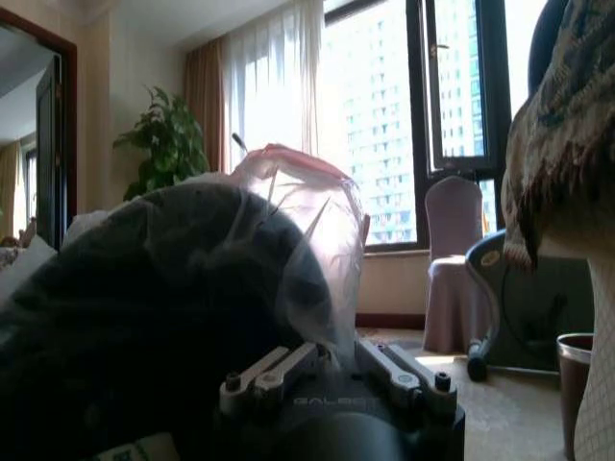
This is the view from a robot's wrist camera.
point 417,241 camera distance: 2.620 m
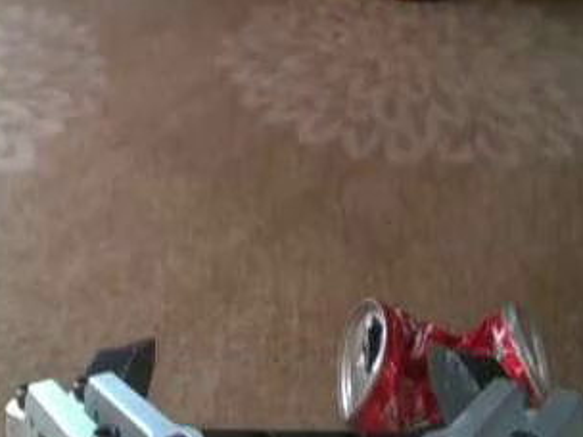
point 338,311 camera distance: 0.411 m
